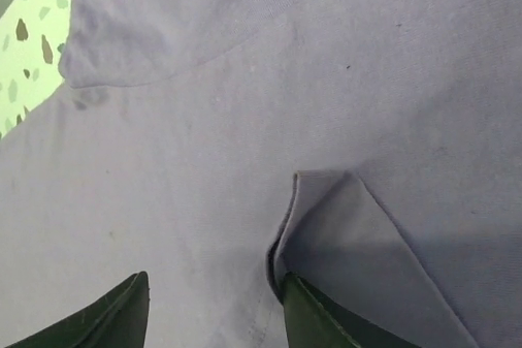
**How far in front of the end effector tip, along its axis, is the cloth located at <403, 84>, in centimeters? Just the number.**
3.0

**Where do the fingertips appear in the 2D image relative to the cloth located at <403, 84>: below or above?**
Below.

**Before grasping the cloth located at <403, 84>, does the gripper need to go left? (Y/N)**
N.

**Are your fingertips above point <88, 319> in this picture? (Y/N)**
Y.

